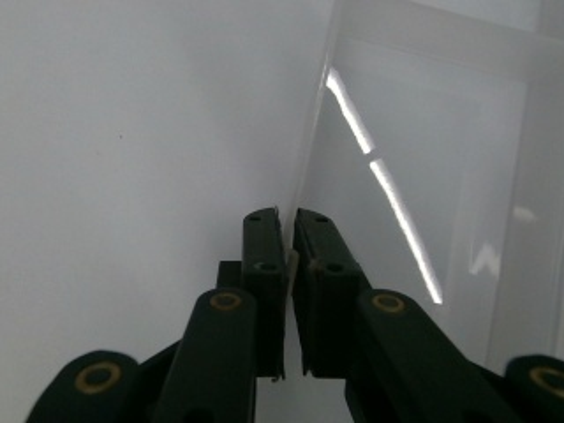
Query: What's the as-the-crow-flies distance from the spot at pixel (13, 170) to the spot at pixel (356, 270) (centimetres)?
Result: 10.4 centimeters
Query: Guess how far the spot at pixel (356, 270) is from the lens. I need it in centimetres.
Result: 7.3 centimeters
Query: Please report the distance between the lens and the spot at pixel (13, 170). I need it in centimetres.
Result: 10.8 centimeters
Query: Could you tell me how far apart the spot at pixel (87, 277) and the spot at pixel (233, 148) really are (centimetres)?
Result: 5.8 centimeters
